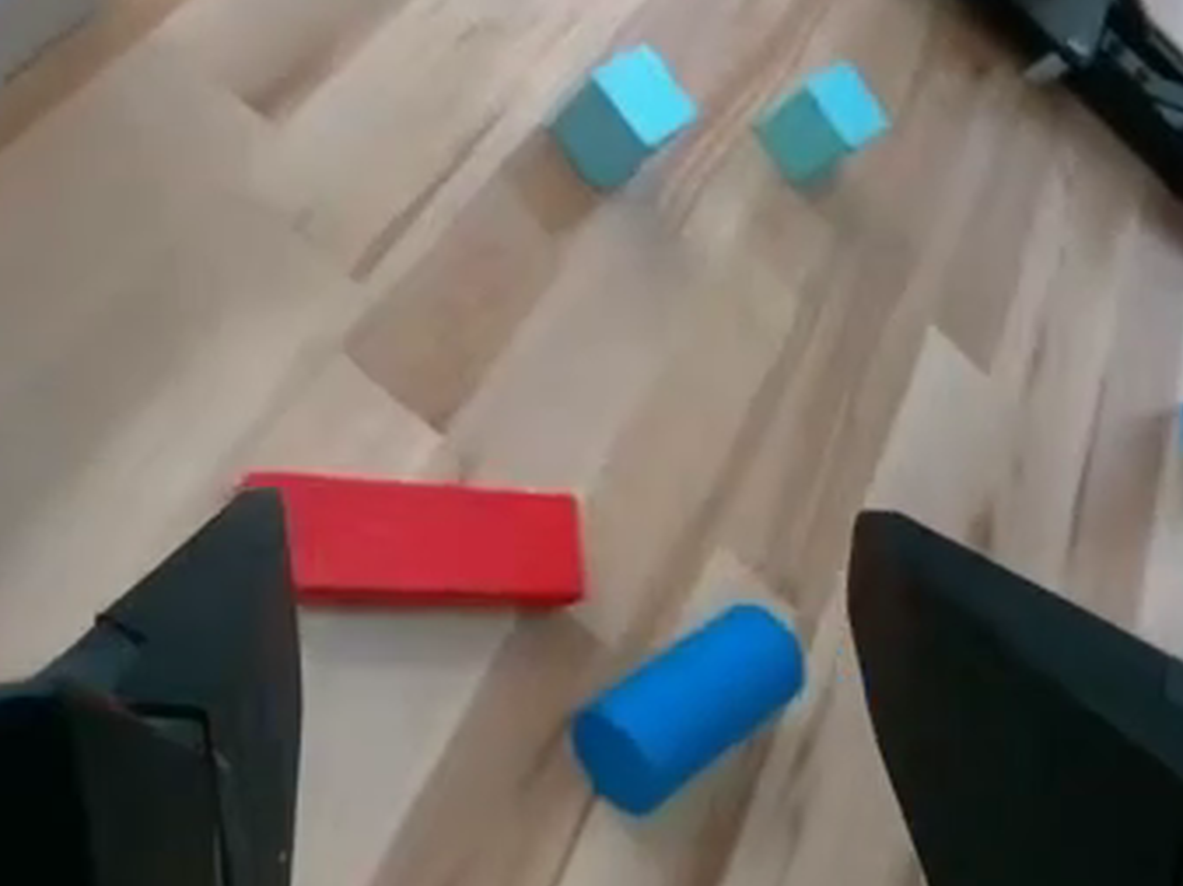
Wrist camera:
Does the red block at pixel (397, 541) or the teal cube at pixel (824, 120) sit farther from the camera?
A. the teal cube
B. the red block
A.
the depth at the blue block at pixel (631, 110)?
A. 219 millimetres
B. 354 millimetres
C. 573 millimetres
B.
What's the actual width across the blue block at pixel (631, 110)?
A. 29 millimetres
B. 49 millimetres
A.
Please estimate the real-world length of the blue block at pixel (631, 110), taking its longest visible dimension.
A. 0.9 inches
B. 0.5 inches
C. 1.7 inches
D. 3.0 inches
C.
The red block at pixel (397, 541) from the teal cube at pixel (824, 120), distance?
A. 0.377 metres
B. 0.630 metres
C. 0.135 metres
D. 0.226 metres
D.
